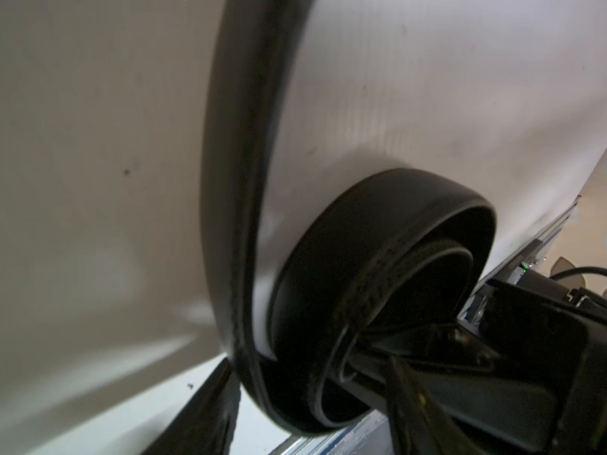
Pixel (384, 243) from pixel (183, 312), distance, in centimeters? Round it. 7 cm
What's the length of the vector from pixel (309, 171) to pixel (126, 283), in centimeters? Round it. 6 cm
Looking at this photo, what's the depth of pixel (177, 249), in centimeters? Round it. 7 cm
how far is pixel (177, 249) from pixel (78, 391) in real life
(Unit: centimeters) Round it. 5 cm
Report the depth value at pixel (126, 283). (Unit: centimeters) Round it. 7 cm
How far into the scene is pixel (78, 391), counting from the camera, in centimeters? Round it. 8 cm
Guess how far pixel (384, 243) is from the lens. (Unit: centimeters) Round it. 8 cm
